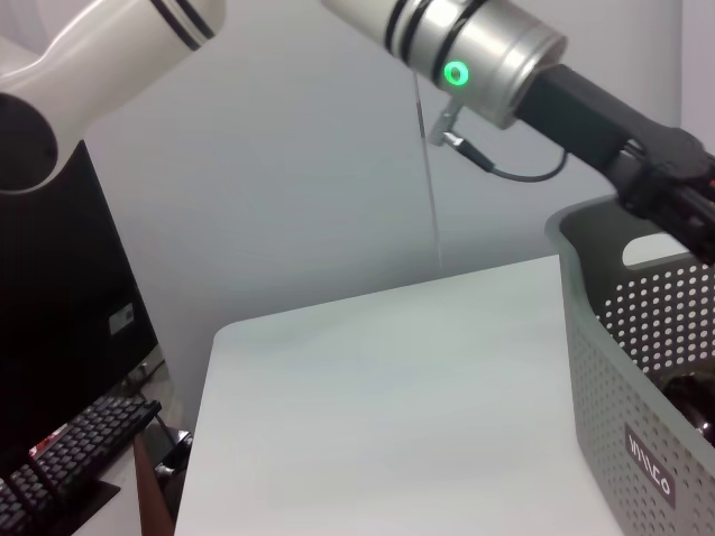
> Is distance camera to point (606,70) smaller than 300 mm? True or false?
False.
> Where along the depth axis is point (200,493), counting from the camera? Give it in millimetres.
597 mm.
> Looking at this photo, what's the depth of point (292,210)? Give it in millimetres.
886 mm.
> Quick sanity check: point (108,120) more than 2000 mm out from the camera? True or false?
False.
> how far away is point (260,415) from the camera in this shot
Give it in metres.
0.680 m.
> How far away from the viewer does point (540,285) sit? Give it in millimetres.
794 mm.
